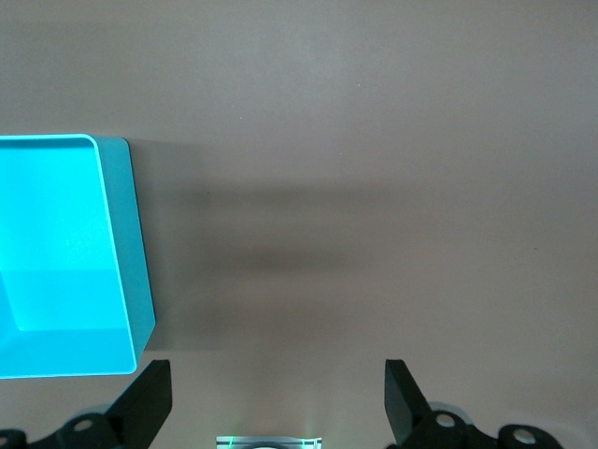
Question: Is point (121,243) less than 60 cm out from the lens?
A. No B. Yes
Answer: B. Yes

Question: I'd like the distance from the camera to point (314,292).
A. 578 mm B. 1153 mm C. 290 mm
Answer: A. 578 mm

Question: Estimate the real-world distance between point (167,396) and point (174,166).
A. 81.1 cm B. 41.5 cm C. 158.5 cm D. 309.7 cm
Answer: B. 41.5 cm

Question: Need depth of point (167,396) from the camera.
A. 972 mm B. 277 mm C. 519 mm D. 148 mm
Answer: D. 148 mm

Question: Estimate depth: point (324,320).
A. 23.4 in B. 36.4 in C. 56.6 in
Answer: A. 23.4 in

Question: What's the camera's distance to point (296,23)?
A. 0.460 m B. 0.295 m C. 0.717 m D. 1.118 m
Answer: A. 0.460 m

